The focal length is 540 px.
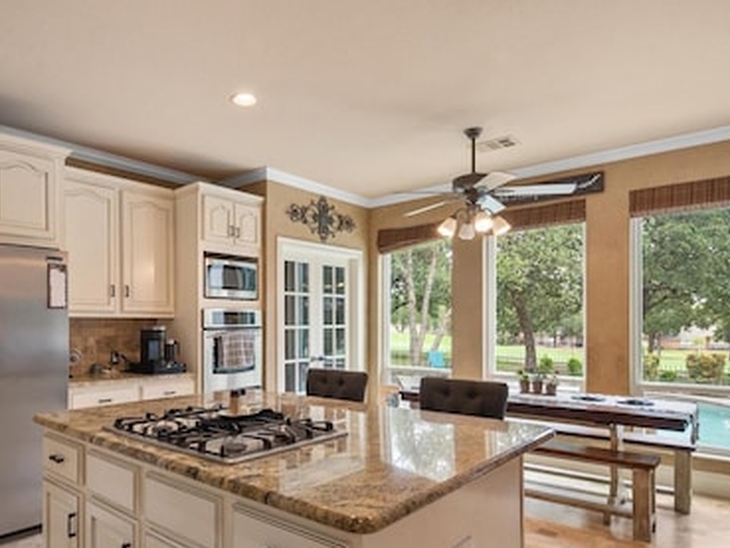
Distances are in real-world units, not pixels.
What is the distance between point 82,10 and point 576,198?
13.2ft

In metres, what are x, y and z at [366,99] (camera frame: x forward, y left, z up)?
(3.48, 0.02, 1.06)

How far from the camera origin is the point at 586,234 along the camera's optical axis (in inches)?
193

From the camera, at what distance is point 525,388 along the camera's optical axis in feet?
13.8

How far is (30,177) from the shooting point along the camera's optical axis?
10.4 ft

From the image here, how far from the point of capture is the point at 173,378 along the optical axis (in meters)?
3.96

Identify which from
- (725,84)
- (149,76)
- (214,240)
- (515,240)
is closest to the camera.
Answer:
(149,76)

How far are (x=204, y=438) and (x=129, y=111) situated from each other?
2.62m

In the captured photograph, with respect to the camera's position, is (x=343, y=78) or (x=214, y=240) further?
(x=214, y=240)

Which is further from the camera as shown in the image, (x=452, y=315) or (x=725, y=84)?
(x=452, y=315)

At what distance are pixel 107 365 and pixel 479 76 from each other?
337 cm

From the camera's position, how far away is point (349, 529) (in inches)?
40.3

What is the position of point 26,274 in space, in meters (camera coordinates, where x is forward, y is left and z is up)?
(2.94, 2.03, 0.00)

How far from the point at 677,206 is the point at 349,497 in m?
4.22

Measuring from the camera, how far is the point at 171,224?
439 centimetres

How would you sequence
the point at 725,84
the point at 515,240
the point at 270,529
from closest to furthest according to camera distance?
the point at 270,529 < the point at 725,84 < the point at 515,240

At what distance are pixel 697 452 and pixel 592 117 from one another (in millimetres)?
2638

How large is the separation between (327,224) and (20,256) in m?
3.09

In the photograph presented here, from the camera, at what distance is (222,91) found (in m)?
3.26

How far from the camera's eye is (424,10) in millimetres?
2536

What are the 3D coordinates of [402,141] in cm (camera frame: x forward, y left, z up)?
(428, -25, 99)

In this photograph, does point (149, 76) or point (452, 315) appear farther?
point (452, 315)

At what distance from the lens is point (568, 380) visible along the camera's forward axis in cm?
492
